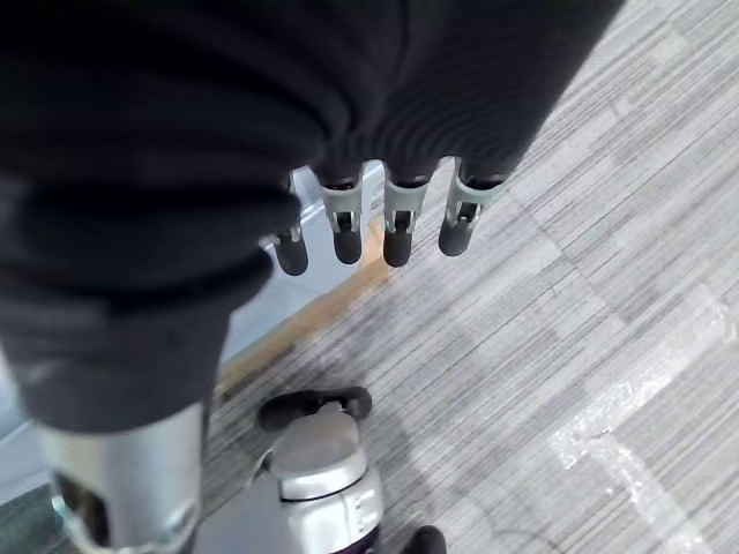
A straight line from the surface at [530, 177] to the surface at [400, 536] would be 65cm long.
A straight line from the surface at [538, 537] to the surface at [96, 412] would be 71cm long.
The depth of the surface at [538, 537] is 57cm.
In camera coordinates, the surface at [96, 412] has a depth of 6cm.
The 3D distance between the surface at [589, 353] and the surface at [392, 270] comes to 36cm.
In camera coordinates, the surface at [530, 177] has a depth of 66cm.
